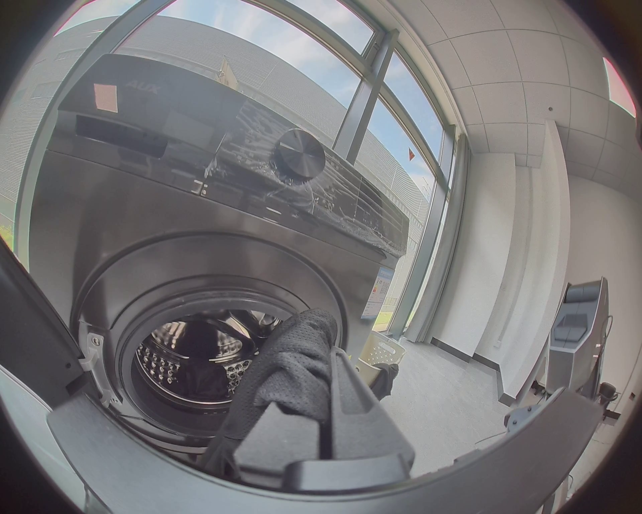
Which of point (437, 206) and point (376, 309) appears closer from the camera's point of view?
point (376, 309)

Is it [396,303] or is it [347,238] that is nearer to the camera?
[347,238]

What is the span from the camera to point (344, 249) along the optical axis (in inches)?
10.23

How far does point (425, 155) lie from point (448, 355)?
7.787 feet

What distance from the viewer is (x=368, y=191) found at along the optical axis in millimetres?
269

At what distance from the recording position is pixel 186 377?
30.3cm

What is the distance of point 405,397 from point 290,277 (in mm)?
1239

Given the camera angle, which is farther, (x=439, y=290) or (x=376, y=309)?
(x=439, y=290)

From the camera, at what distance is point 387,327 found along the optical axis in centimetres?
194.9

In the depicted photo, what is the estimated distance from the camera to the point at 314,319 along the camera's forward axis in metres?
0.08

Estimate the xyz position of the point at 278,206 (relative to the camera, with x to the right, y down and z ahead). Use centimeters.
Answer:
(-4.8, -5.5, 18.5)

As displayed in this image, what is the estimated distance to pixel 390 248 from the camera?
12.60 inches

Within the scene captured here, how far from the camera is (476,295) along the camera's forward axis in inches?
64.31

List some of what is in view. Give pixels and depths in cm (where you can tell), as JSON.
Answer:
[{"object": "drum", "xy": [194, 355]}, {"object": "garment", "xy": [288, 364], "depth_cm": 5.8}]

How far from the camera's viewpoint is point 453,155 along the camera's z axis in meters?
1.80

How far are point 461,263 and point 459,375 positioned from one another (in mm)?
1314

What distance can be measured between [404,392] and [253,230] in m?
1.35

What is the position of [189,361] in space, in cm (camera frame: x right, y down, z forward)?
(-34.9, 27.9, 34.7)
